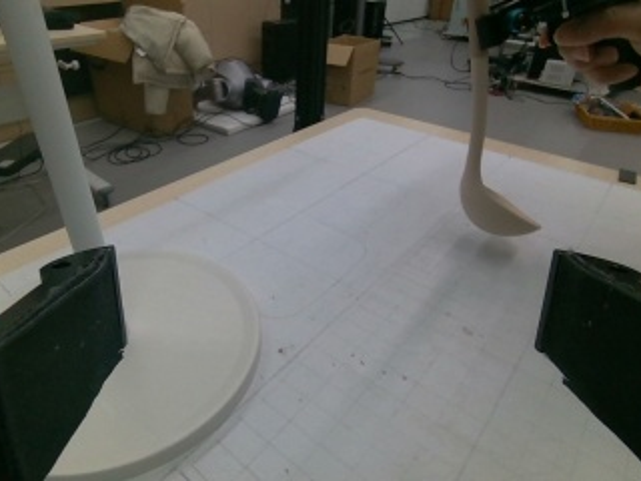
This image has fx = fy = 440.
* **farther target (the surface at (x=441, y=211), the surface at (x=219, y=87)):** The surface at (x=219, y=87)
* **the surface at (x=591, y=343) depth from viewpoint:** 3 inches
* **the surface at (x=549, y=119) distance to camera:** 110 inches
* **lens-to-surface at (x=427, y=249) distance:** 17 inches
